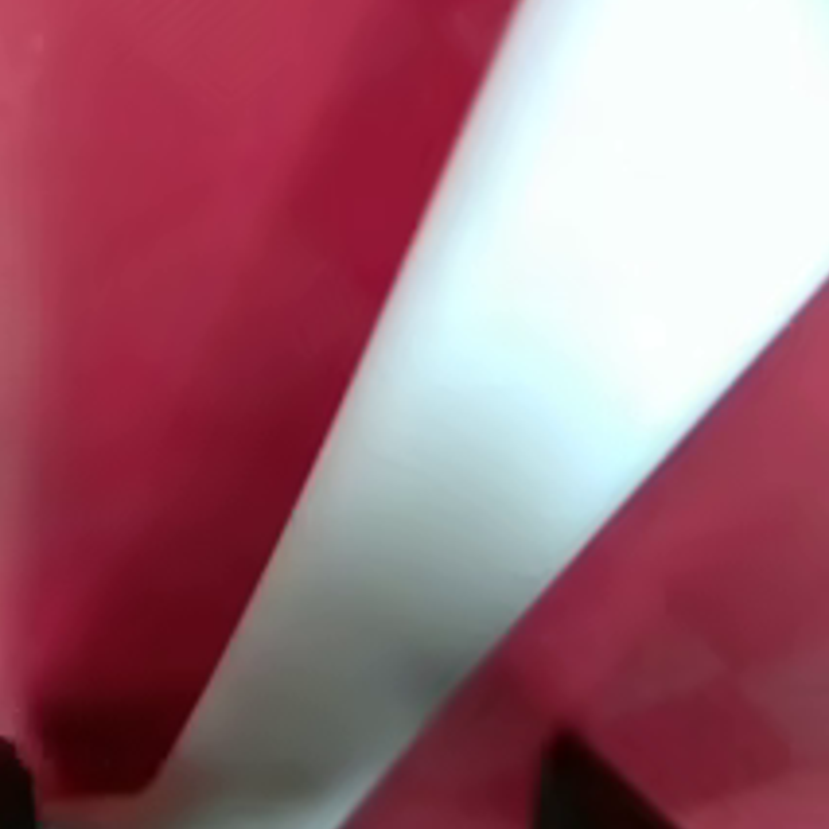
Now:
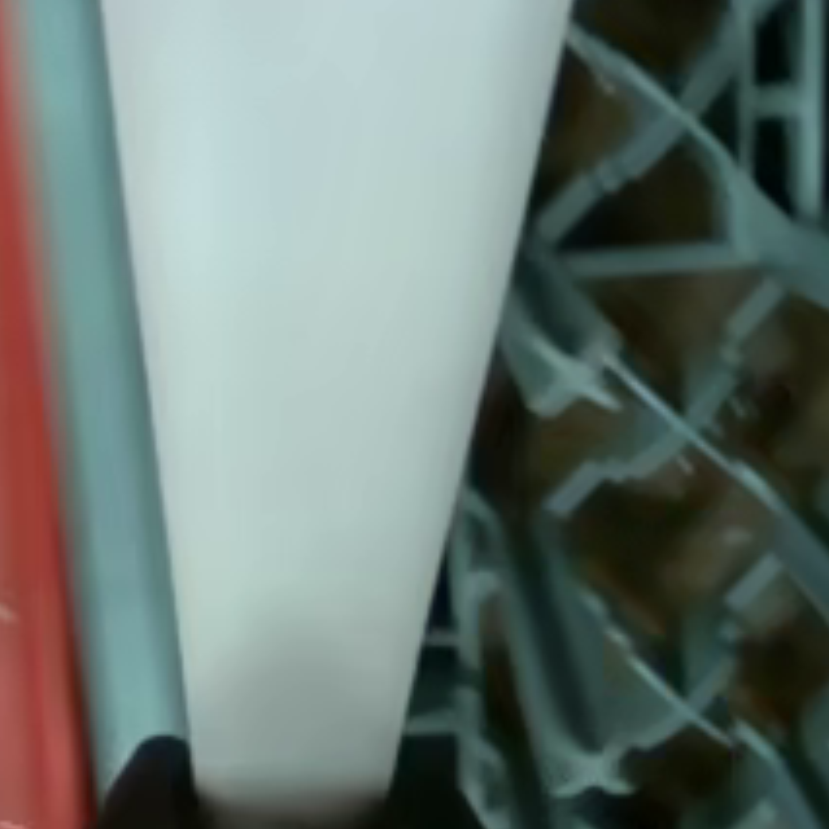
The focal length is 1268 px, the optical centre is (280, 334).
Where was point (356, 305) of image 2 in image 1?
moved
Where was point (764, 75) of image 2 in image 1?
out of view
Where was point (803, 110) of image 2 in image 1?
out of view
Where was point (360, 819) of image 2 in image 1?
on the gripper
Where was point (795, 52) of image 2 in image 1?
out of view
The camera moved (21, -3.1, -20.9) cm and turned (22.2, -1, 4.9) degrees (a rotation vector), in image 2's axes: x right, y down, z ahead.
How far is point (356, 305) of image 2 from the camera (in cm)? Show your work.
In image 1: it moved, so can't triangulate
Depth ≈ 6.2 cm
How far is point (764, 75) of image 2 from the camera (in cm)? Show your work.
In image 1: out of view, so can't triangulate
Depth ≈ 21.9 cm
